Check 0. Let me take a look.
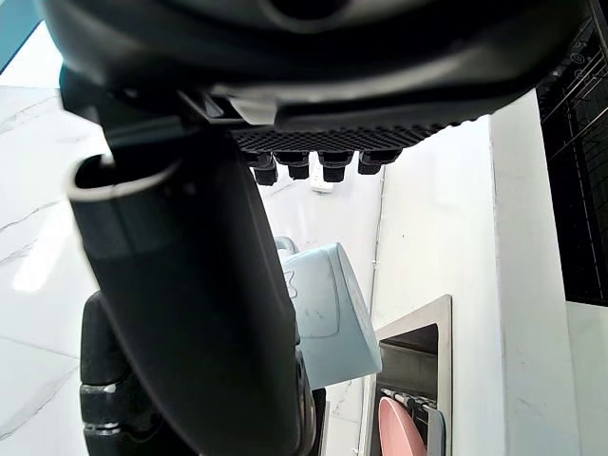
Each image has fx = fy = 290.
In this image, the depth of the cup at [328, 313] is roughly 16.2 cm.
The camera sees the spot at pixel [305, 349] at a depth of 16.3 cm.
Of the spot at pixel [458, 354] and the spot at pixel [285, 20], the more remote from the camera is the spot at pixel [458, 354].
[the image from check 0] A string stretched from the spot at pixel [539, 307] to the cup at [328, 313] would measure 13.9 cm.
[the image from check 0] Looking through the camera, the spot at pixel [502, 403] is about 17.8 cm away.
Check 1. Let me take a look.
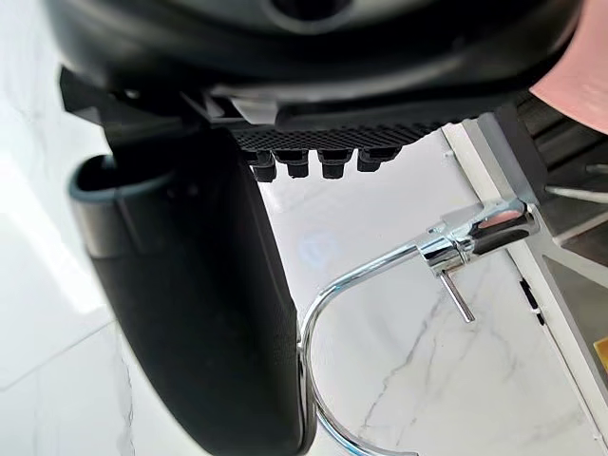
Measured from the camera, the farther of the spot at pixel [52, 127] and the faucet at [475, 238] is the spot at pixel [52, 127].
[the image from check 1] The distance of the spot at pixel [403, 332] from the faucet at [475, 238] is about 24.9 cm.
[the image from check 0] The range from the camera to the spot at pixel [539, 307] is 18.4 cm.
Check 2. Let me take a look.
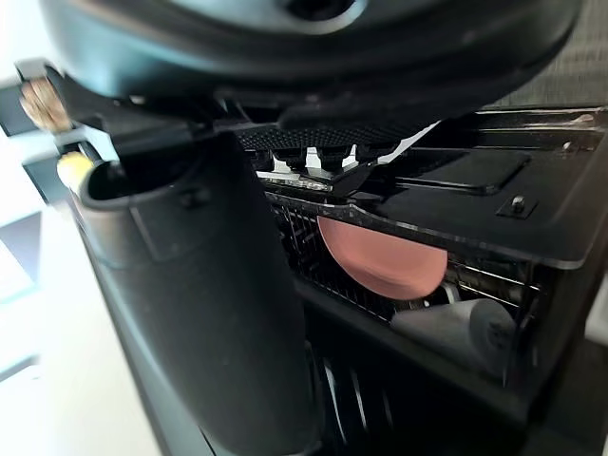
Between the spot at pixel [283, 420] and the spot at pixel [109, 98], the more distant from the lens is the spot at pixel [283, 420].
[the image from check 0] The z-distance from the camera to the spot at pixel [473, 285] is 24.3 cm.
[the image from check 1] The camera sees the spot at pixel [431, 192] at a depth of 42.6 cm.
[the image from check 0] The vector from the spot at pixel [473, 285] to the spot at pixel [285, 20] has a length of 26.0 cm.
